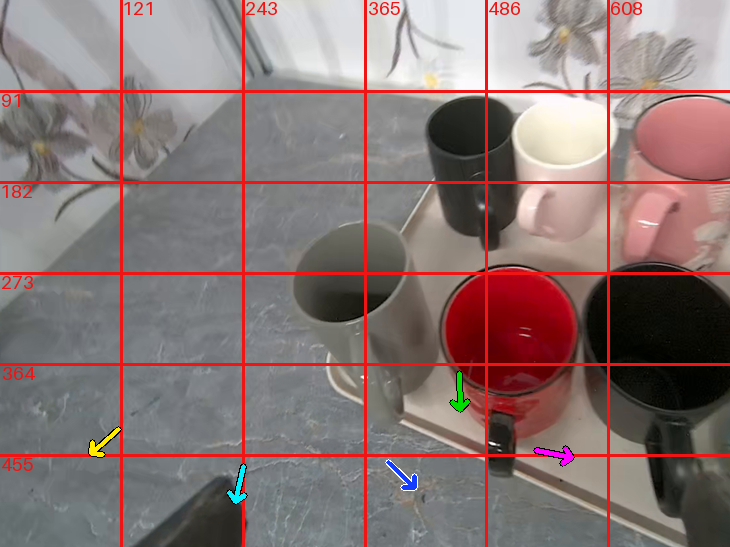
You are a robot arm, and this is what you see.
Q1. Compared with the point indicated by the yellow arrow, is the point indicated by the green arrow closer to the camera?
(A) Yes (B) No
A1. (A) Yes

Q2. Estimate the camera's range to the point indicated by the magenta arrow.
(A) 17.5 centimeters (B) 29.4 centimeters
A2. (B) 29.4 centimeters

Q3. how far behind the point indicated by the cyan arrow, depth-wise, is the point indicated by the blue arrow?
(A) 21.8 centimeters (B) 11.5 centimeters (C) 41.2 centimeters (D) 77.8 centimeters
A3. (A) 21.8 centimeters

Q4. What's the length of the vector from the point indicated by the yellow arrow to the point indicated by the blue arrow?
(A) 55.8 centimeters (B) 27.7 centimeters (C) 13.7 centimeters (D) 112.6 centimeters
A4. (B) 27.7 centimeters

